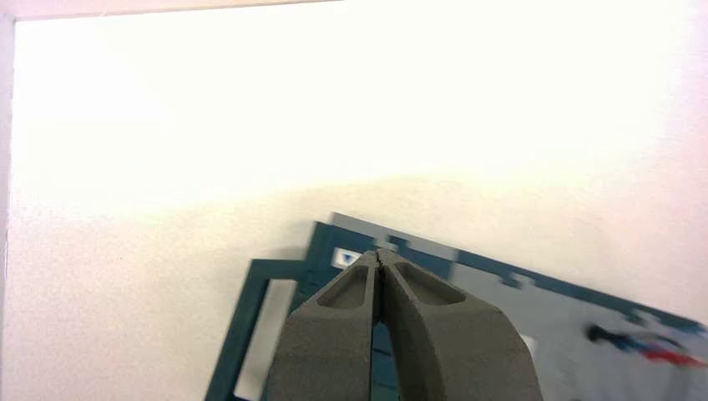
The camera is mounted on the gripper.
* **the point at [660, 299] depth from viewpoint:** 364 mm
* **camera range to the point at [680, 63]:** 410 mm
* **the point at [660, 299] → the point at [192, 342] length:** 465 mm
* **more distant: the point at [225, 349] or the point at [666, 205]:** the point at [666, 205]
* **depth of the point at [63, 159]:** 362 mm
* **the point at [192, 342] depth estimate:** 338 mm
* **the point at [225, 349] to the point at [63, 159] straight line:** 271 mm
